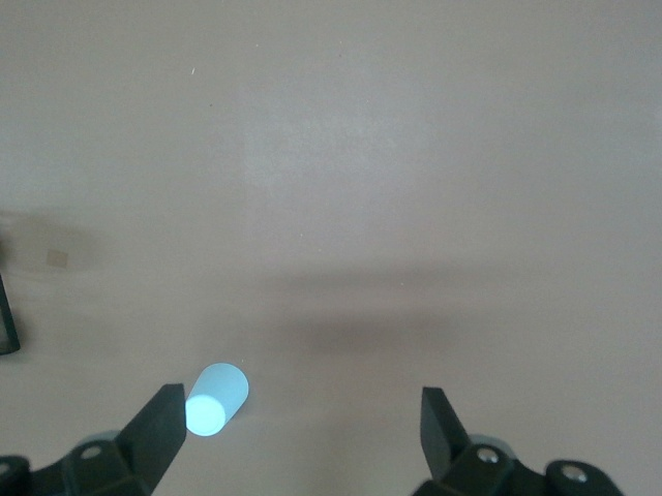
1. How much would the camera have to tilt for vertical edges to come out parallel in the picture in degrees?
82 degrees
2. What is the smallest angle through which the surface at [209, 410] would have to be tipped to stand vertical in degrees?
85 degrees
